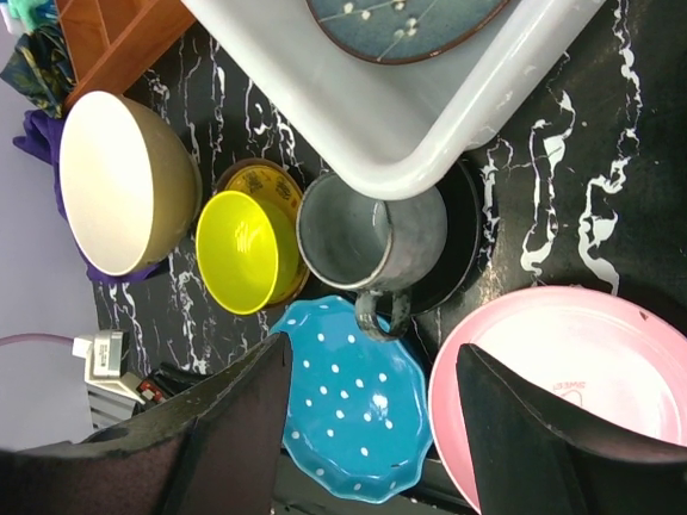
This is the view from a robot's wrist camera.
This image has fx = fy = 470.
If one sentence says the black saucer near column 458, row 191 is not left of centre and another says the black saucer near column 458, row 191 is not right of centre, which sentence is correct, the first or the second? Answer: the first
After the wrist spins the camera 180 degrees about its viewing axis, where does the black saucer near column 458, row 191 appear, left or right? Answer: left
